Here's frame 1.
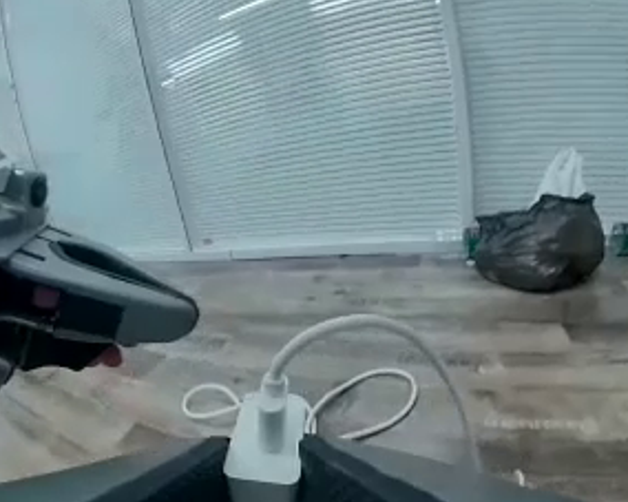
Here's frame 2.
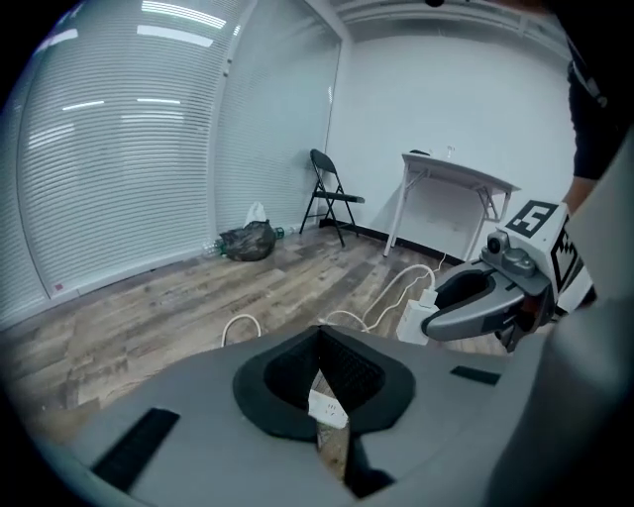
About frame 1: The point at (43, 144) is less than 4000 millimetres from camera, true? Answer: yes
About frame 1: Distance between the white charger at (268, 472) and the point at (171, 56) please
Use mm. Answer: 1453 millimetres
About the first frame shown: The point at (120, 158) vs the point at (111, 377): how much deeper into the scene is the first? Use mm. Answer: 748 millimetres
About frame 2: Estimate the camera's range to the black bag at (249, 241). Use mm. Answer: 806 millimetres
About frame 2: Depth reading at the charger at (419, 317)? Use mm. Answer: 124 millimetres
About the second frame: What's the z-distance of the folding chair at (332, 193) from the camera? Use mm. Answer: 1199 millimetres
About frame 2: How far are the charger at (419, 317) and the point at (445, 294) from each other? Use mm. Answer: 66 millimetres
